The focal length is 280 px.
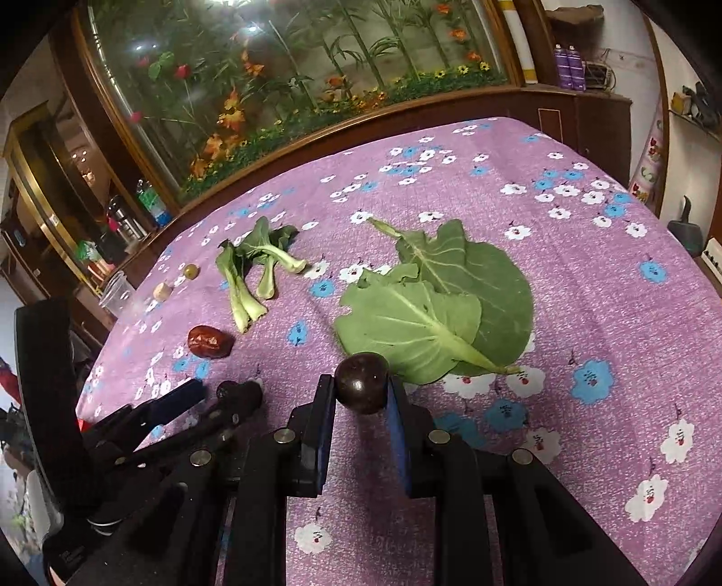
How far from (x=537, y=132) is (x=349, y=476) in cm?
47.8

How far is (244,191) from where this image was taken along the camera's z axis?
3.791 ft

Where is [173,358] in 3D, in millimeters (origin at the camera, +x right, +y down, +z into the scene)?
(-200, 52, 251)

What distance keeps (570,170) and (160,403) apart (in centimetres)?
43.3

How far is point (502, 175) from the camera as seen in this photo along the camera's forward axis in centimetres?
24.8

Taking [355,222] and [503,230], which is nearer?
[503,230]

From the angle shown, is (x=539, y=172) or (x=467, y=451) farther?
(x=539, y=172)

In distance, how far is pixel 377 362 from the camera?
11.9 cm

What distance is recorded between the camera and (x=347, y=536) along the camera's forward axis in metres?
0.10

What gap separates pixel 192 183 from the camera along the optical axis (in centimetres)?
117.2

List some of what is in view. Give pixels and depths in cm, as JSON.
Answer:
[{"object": "round dark purple plum", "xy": [361, 381], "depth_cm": 11.2}]

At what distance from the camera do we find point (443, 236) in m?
0.20

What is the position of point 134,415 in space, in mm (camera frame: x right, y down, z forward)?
(-146, 69, 128)

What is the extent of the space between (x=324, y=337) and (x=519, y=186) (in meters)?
0.24

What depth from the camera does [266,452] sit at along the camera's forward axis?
0.07 metres

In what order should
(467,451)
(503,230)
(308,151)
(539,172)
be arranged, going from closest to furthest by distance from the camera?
(467,451), (503,230), (539,172), (308,151)

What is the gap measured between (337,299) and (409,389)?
3.75 inches

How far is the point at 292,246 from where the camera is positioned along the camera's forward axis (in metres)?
0.30
